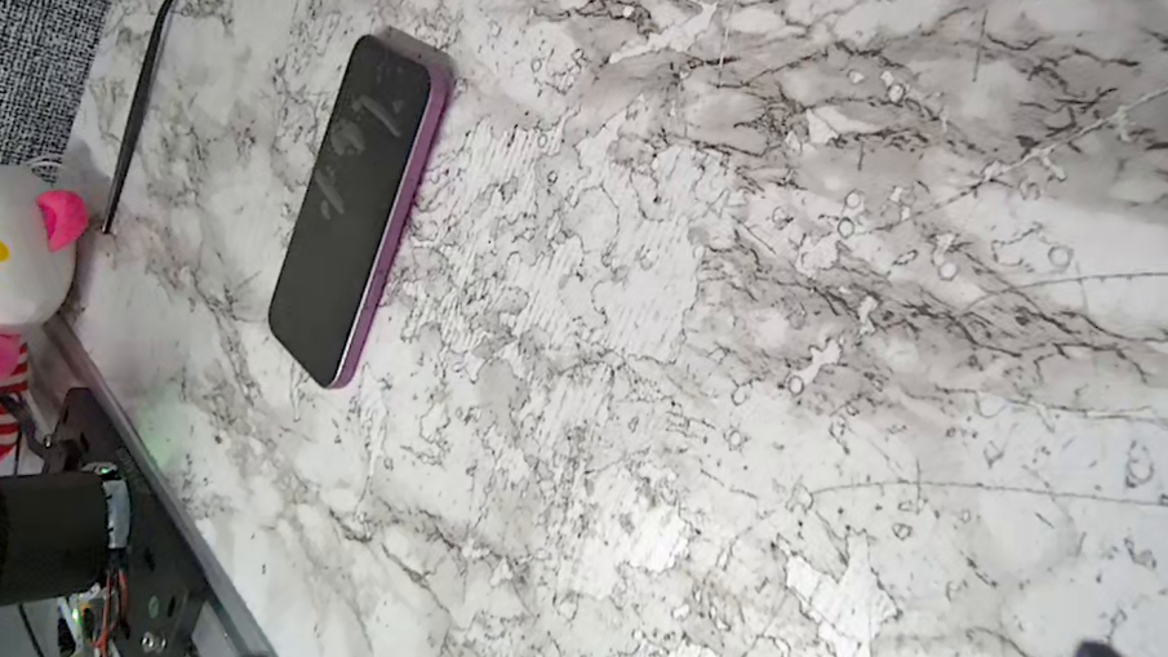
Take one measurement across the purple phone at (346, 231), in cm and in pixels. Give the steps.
Real size ≈ 14.5 cm
Opposite edges: (302, 365), (407, 51)
Size in pixels = √((407 - 302)² + (365 - 51)²) = 331 px
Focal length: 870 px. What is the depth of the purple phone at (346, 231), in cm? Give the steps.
Depth = focal length · real size / size in pixels = 870 · 14.5 / 331 = 38.1 cm
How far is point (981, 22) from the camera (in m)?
0.24
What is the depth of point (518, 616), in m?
0.32
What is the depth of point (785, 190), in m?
0.28
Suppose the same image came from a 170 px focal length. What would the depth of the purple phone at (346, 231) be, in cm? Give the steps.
Depth = focal length · real size / size in pixels = 170 · 14.5 / 331 = 7.4 cm
